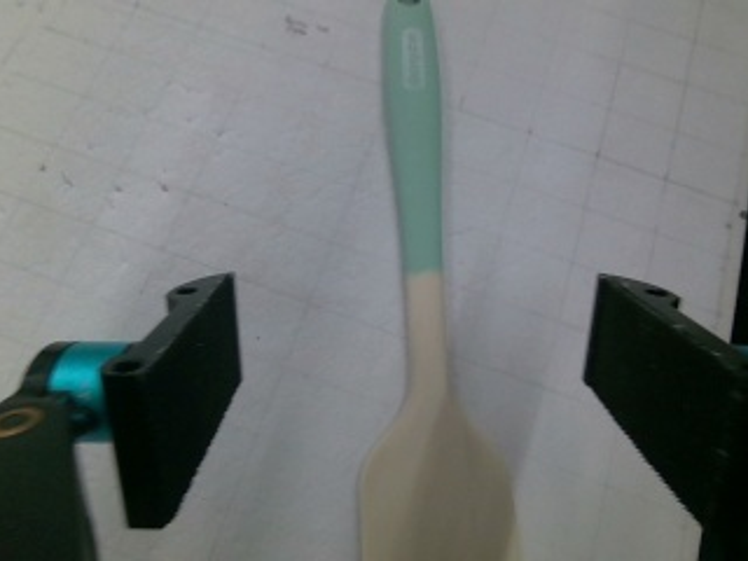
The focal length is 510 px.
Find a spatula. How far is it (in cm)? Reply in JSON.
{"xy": [438, 510], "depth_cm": 13.6}
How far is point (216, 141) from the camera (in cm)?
16.5
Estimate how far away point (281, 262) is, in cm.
15.4
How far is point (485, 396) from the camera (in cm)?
14.6
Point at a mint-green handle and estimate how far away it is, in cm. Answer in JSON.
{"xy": [410, 71], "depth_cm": 17.5}
